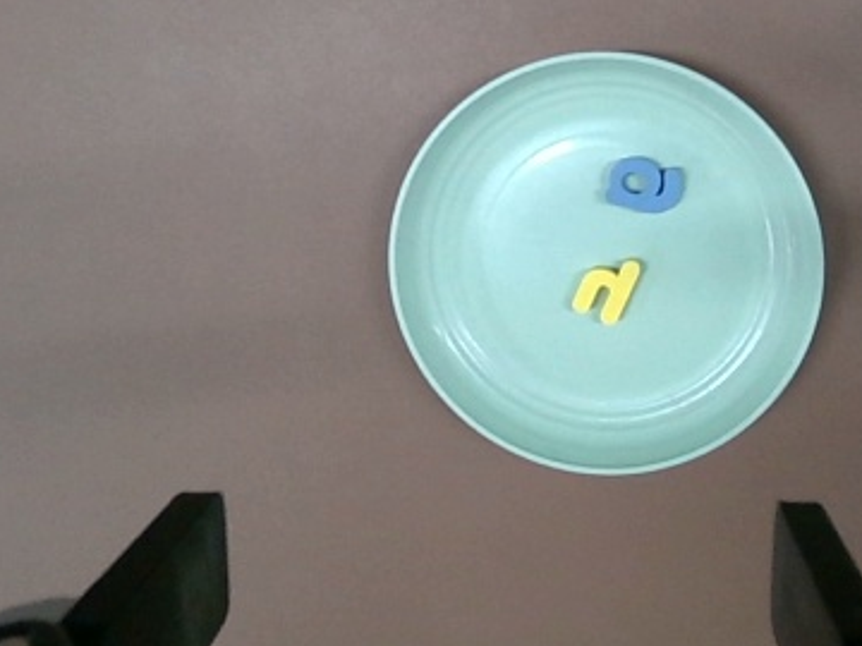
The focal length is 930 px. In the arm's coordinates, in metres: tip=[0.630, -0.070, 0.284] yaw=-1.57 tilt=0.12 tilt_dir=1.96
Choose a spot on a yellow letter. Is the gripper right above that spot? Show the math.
Yellow letter: at (597, 281)
Going straight down, the gripper lands at: (606, 246)
Gap right in the image ≈ -0.004 m
Gap up in the image ≈ -0.016 m
Image right, in the arm's axes = (cos(yaw), sin(yaw)) = (cos(-1.57), sin(-1.57)) = (0.001, -1.000)
Image up, in the arm's axes = (-sin(yaw), cos(yaw)) = (1.000, 0.001)
Move = gap right × image right + gap up × image up = -0.004 × (0.001, -1.000) + (-0.016) × (1.000, 0.001) = (-0.016, 0.004) m
Goal = tip + move = (0.630, -0.070) + (-0.016, 0.004) = (0.614, -0.066) m
Distance to move = √((-0.016)² + 0.004²) = 0.016 m
Lined up (within 0.02 m)? 0.016 < 0.02, so yes
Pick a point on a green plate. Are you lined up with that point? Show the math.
Green plate: at (508, 221)
Going straight down, the gripper lands at: (606, 246)
Gap right in the image ≈ -0.047 m
Gap up in the image ≈ 0.013 m
Image right, in the arm's axes = (cos(yaw), sin(yaw)) = (cos(-1.57), sin(-1.57)) = (0.001, -1.000)
Image up, in the arm's axes = (-sin(yaw), cos(yaw)) = (1.000, 0.001)
Move = gap right × image right + gap up × image up = -0.047 × (0.001, -1.000) + 0.013 × (1.000, 0.001) = (0.013, 0.047) m
Goal = tip + move = (0.630, -0.070) + (0.013, 0.047) = (0.643, -0.023) m
Distance to move = √(0.013² + 0.047²) = 0.049 m
Lined up (within 0.02 m)? 0.049 ≥ 0.02, so no
